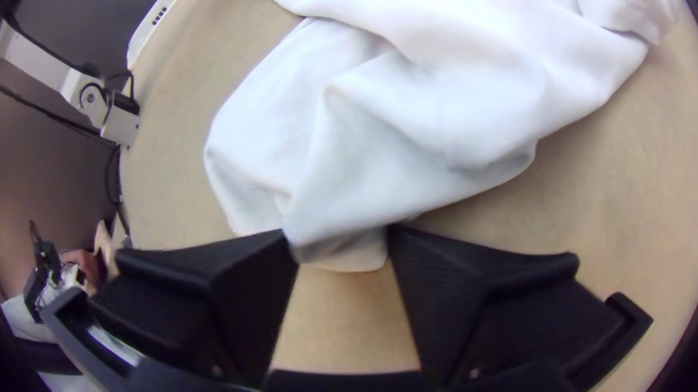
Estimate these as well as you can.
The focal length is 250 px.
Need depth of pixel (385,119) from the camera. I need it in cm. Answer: 9.7 cm.
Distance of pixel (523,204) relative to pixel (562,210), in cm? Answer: 2.2 cm.
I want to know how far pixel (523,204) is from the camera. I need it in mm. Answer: 91 mm.
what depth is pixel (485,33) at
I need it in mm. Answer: 89 mm.
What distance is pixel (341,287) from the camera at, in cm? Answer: 11.5 cm.
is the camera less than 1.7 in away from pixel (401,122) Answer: No.
